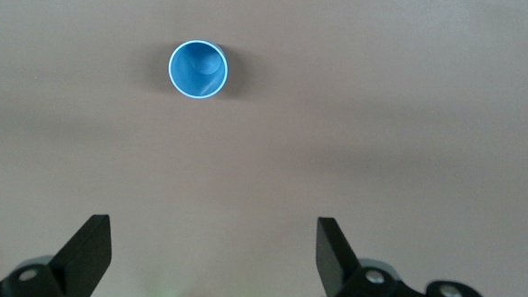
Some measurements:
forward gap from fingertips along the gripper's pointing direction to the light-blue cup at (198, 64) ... 413 millimeters
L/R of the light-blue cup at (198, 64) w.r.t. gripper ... left
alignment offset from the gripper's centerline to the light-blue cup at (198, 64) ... 52 millimeters left; 65 millimeters up
